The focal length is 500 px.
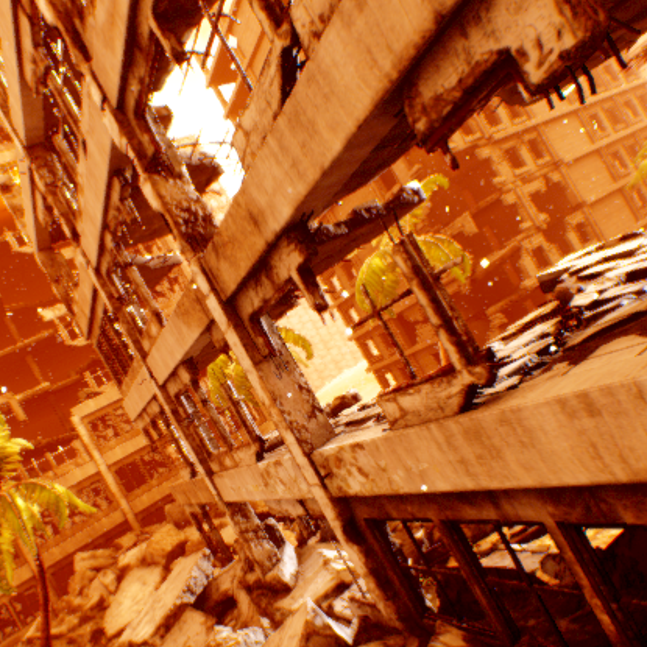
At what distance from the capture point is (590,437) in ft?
11.3

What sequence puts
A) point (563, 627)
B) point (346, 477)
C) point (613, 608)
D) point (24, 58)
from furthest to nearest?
point (24, 58), point (346, 477), point (563, 627), point (613, 608)

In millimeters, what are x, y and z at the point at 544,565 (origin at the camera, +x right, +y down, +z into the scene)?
(3121, 3473, 7107)

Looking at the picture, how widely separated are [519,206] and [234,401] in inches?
1173

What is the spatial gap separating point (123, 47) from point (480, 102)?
4.67 meters

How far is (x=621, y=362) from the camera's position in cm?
354

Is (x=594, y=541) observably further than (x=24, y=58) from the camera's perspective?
No

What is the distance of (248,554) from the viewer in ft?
34.9

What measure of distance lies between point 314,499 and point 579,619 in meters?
3.55

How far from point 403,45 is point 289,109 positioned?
1243mm

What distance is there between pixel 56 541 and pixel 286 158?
25.6 m

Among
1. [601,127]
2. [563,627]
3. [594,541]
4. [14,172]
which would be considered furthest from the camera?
[601,127]

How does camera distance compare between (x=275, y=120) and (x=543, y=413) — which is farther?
(x=275, y=120)

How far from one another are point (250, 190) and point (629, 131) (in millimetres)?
44602

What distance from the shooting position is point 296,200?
15.7 ft

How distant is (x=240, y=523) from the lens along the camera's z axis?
10.6 m

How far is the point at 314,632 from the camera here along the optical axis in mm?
6417

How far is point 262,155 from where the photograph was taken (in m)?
4.92

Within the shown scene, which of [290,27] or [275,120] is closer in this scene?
[290,27]

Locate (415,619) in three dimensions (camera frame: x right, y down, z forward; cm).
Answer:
(123, 399, 639)

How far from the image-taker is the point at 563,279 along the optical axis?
863 centimetres

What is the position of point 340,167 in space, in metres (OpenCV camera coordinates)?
(0.11, -1.26, 4.44)

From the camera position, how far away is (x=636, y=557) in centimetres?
504
